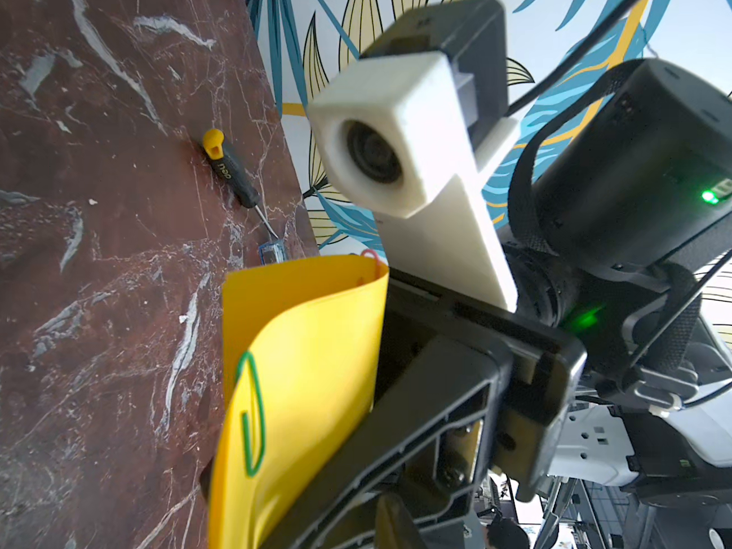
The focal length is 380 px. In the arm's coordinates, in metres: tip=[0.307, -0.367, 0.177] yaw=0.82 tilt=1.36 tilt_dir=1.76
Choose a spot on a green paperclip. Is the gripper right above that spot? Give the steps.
Green paperclip: at (253, 416)
Going straight down, the gripper lands at: (317, 509)
Error right in the picture ≈ -0.028 m
Error up in the picture ≈ 0.017 m
Picture right, in the arm's axes = (cos(yaw), sin(yaw)) = (cos(0.82), sin(0.82)) = (0.682, 0.731)
Picture up, in the arm's axes = (-sin(yaw), cos(yaw)) = (-0.731, 0.682)
Move = error right × picture right + error up × picture up = -0.028 × (0.682, 0.731) + 0.017 × (-0.731, 0.682) = (-0.032, -0.009) m
New position = tip + move = (0.307, -0.367) + (-0.032, -0.009) = (0.275, -0.376) m
Distance to move = √((-0.032)² + (-0.009)²) = 0.033 m
Lined up (within 0.02 m)? 0.033 ≥ 0.02, so no
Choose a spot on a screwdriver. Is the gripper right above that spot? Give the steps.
Screwdriver: at (234, 172)
Going straight down, the gripper lands at: (317, 509)
Error right in the picture ≈ 0.136 m (measured in the arm's xy plane; from this camera angle, the point appears left of the landing spot)
Error up in the picture ≈ 0.260 m
Picture right, in the arm's axes = (cos(yaw), sin(yaw)) = (cos(0.82), sin(0.82)) = (0.682, 0.731)
Picture up, in the arm's axes = (-sin(yaw), cos(yaw)) = (-0.731, 0.682)
Move = error right × picture right + error up × picture up = 0.136 × (0.682, 0.731) + 0.260 × (-0.731, 0.682) = (-0.097, 0.277) m
New position = tip + move = (0.307, -0.367) + (-0.097, 0.277) = (0.210, -0.090) m
Distance to move = √((-0.097)² + 0.277²) = 0.293 m
Lined up (within 0.02 m)? 0.293 ≥ 0.02, so no
